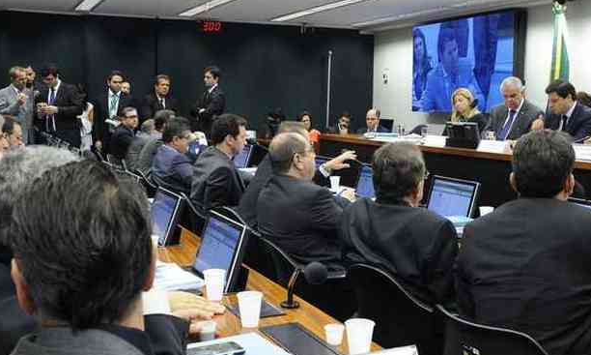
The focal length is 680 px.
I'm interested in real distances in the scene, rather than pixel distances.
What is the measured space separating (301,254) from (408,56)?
33.3 feet

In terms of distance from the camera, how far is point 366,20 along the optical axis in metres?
12.5

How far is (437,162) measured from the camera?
610 cm

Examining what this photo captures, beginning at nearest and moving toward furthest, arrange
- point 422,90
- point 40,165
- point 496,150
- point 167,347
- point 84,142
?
point 167,347 < point 40,165 < point 496,150 < point 84,142 < point 422,90

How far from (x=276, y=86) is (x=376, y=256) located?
36.0 ft

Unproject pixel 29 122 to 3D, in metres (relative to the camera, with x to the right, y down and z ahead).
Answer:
(-3.59, -0.74, 9.17)

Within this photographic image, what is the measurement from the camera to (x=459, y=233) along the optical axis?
3.52 meters

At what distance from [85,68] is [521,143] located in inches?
426

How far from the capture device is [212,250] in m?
2.72

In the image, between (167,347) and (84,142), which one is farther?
(84,142)

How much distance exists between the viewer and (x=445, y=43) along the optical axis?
11.5 meters

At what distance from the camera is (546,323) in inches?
86.2

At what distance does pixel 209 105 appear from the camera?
9.78m

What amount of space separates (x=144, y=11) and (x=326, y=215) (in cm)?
904

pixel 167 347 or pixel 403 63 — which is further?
pixel 403 63

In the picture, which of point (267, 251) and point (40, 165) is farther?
point (267, 251)

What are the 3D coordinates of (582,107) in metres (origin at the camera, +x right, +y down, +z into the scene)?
(2.45, -0.59, 5.78)

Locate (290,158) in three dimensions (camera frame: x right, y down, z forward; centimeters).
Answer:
(-3, -10, 357)

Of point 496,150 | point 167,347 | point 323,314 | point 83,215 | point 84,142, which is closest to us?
point 83,215

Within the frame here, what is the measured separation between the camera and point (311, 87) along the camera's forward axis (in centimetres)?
1382

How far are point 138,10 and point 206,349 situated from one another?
10424 millimetres

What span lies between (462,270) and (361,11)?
927 centimetres

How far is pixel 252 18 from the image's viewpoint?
41.1 feet
